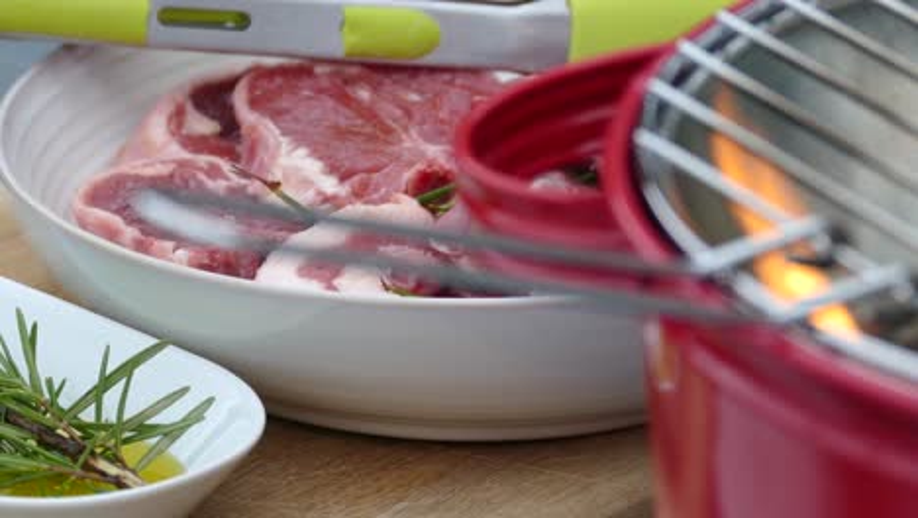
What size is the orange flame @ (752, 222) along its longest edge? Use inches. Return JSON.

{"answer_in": 2.5}

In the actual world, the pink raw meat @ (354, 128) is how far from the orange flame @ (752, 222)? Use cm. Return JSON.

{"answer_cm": 33.5}

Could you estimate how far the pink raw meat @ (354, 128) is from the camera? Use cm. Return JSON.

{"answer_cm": 92.1}

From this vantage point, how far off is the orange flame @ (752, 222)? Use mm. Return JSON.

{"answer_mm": 605}

